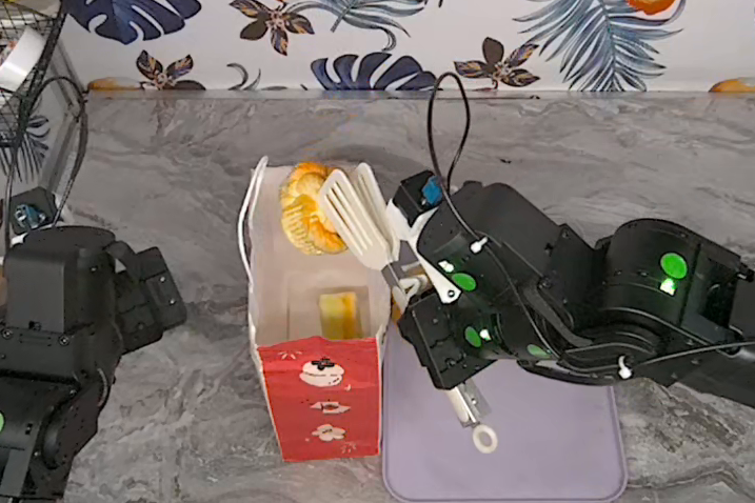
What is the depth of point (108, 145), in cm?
117.8
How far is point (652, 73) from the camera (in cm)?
123.6
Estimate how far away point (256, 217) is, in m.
0.758
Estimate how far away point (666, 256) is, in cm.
43.0
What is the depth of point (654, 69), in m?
1.234
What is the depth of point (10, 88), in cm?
75.5
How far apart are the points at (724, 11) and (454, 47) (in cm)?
39.5
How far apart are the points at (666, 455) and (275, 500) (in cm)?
43.7
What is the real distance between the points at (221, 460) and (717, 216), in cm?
72.4
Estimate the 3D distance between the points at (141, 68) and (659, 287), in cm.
101.3
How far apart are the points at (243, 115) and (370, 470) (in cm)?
58.1
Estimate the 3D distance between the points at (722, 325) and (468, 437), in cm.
26.5
